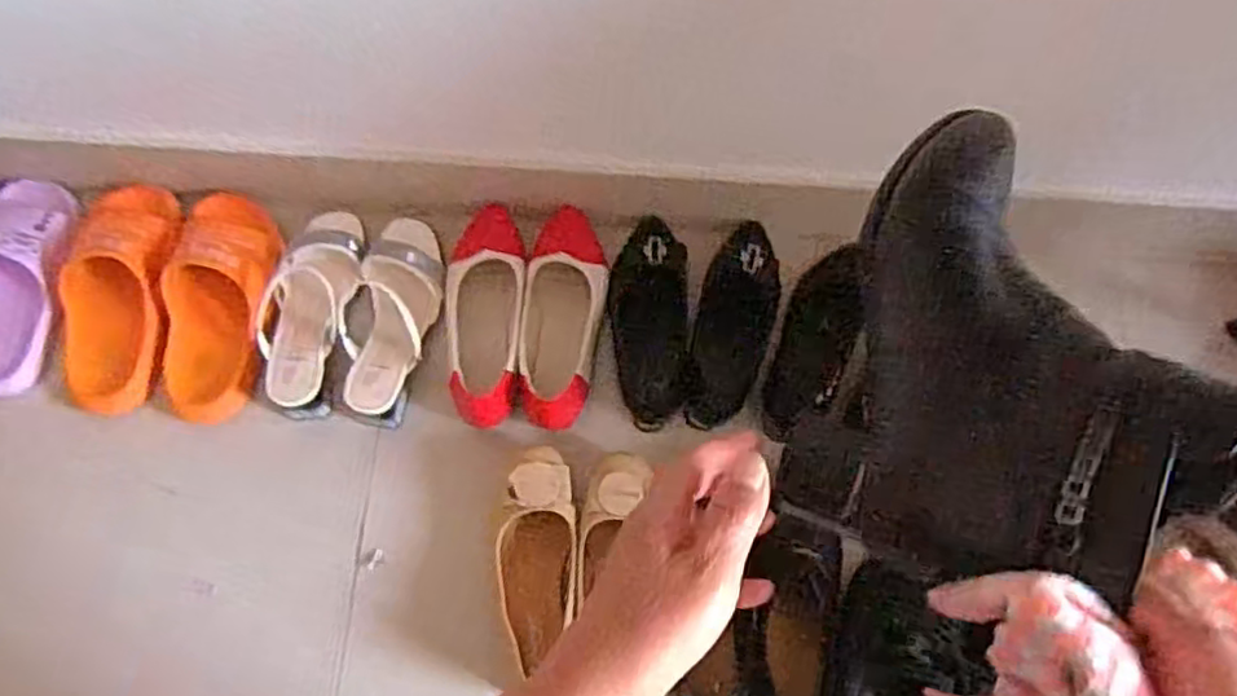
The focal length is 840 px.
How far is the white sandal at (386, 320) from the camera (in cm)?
89.1
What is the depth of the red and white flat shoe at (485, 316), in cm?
89.2
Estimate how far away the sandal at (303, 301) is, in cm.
88.6
